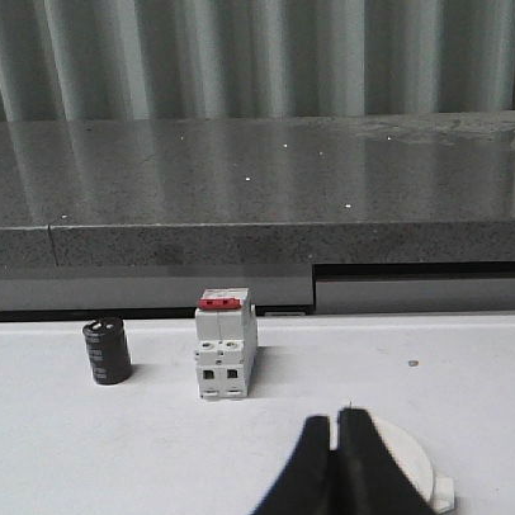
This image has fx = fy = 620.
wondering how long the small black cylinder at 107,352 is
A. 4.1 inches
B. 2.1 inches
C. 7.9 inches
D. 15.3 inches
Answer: B.
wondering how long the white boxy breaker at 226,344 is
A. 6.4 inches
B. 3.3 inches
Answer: B.
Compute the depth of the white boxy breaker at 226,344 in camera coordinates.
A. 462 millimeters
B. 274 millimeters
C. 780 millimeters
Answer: A.
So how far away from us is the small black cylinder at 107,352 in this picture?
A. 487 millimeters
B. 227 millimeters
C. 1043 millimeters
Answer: A.
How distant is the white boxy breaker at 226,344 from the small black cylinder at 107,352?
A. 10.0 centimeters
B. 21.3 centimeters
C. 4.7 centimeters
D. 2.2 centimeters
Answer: A.
